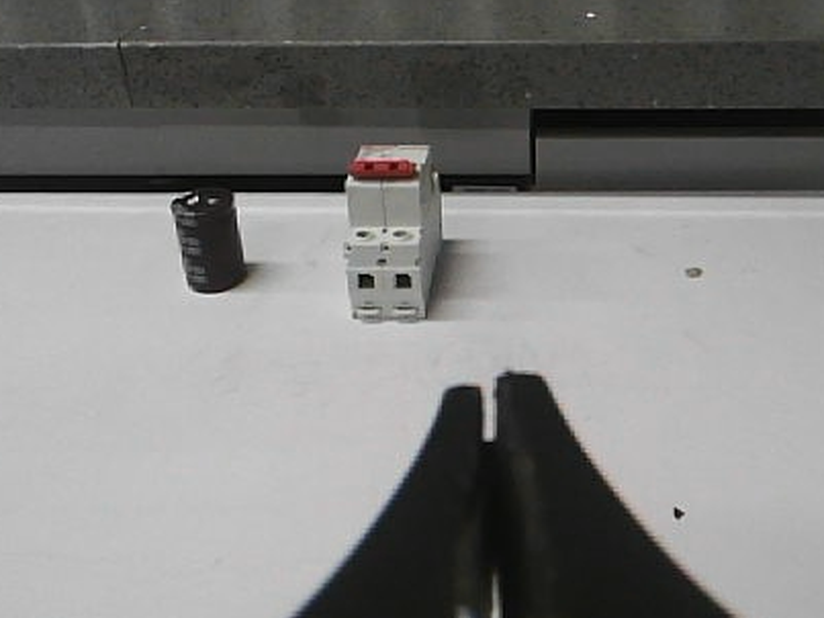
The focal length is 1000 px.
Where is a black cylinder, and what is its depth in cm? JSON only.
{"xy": [203, 211], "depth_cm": 49.2}
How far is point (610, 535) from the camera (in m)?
0.080
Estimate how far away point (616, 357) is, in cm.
44.9
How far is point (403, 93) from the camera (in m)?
0.562
